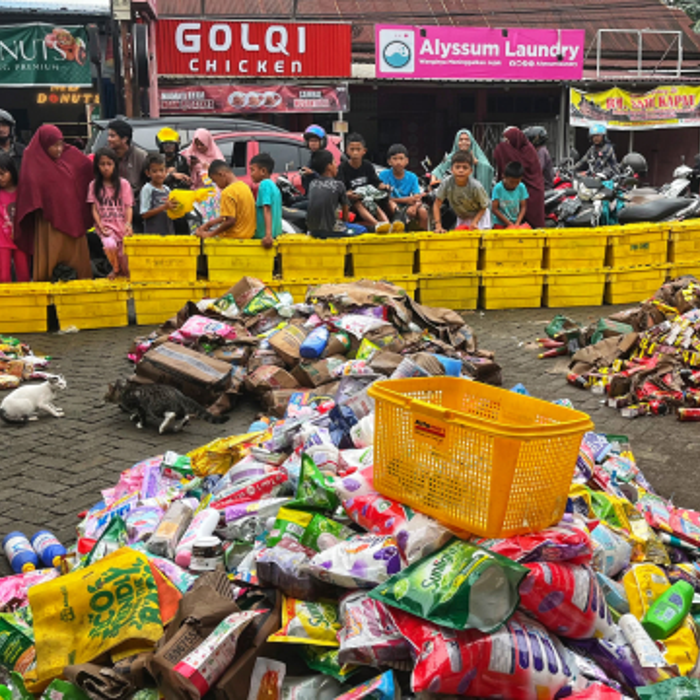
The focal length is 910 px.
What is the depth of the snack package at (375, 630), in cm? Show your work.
Edges: (365, 591), (365, 665)
Real size ≈ 23.0 cm
Apparent size = 665 − 591 = 74 px
Depth = focal length × real size / apparent size = 910 × 23.0 / 74 = 282.8 cm
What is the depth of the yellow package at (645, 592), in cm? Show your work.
Edges: (664, 571), (630, 611)
Real size ≈ 19.7 cm
Apparent size = √((664 − 630)² + (611 − 571)²) = 52 px
Depth = focal length × real size / apparent size = 910 × 19.7 / 52 = 344.8 cm
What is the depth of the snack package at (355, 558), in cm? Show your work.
Edges: (308, 571), (396, 542)
Real size ≈ 31.3 cm
Apparent size = √((396 − 308)² + (571 − 542)²) = 93 px
Depth = focal length × real size / apparent size = 910 × 31.3 / 93 = 306.3 cm
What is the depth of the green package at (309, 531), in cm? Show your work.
Edges: (271, 526), (352, 533)
Real size ≈ 31.0 cm
Apparent size = √((352 − 271)² + (533 − 526)²) = 81 px
Depth = focal length × real size / apparent size = 910 × 31.0 / 81 = 348.3 cm
